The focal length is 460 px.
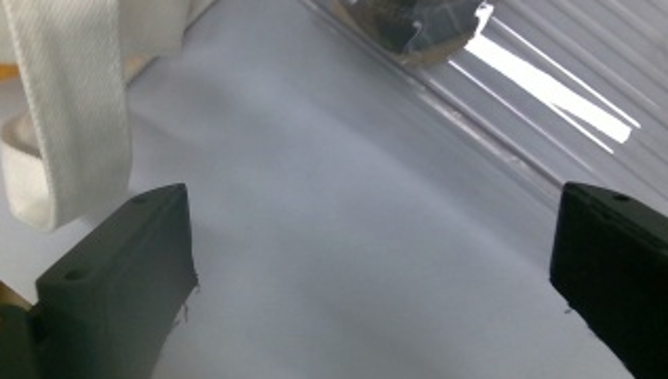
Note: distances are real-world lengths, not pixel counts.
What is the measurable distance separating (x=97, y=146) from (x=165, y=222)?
6.1 cm

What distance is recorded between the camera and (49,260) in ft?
0.702

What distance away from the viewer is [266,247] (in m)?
0.202

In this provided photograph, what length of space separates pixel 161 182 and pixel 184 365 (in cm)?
8.7

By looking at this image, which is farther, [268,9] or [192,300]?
[192,300]

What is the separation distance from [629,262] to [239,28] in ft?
0.532

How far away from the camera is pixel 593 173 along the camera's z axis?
0.182 meters

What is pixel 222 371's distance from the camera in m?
0.214

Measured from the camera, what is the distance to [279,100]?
0.191 meters

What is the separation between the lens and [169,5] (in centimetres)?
18.4

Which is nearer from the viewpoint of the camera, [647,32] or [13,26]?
[13,26]

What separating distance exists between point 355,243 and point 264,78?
79 millimetres

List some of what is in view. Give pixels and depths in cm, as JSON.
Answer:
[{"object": "loose bag strap", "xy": [64, 85], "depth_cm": 11.6}, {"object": "ribbed tray wall", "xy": [603, 74], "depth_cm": 17.5}]

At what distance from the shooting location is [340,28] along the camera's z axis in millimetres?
183

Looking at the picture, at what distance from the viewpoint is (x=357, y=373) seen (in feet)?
0.679

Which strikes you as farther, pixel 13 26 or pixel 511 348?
pixel 511 348

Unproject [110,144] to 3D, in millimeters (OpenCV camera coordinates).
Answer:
(-66, -13, 134)

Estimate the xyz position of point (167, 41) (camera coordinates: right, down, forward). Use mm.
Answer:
(-69, -62, 188)
